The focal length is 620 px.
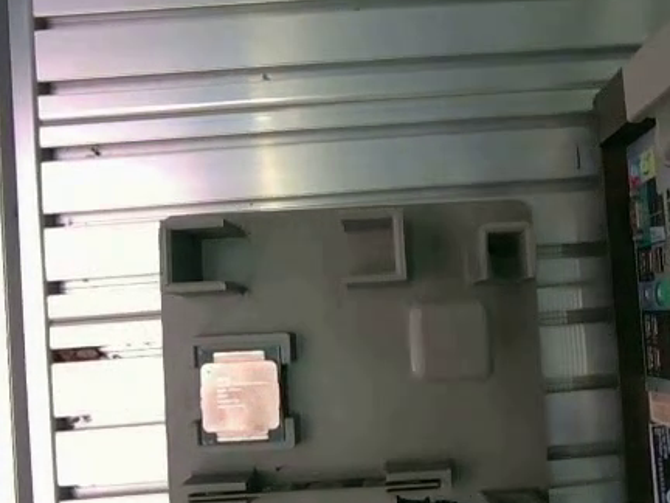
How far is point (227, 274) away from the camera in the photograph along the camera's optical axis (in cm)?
36.2

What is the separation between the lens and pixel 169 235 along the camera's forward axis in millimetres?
328

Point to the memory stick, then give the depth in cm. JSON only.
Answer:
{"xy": [321, 482], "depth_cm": 34.6}

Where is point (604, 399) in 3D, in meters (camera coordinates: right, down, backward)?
(0.159, 0.087, -0.345)

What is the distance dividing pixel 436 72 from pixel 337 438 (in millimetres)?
225

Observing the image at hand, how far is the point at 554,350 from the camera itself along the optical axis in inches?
13.81

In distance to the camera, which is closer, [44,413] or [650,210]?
[650,210]

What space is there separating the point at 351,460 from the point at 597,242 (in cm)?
19.4

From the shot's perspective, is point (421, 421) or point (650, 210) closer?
point (650, 210)

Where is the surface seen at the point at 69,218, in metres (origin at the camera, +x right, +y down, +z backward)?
(-0.157, -0.019, -0.381)

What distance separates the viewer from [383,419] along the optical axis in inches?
13.67

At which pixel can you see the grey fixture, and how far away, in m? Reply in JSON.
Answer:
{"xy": [368, 426], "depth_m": 0.347}

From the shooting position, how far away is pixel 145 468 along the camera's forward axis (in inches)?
14.18

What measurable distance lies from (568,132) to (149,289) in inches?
10.48

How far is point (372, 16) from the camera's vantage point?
0.380 m

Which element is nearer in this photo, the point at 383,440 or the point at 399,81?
the point at 383,440

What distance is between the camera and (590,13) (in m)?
0.370

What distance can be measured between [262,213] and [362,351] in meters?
0.098

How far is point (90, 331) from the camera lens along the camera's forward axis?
37.2 centimetres
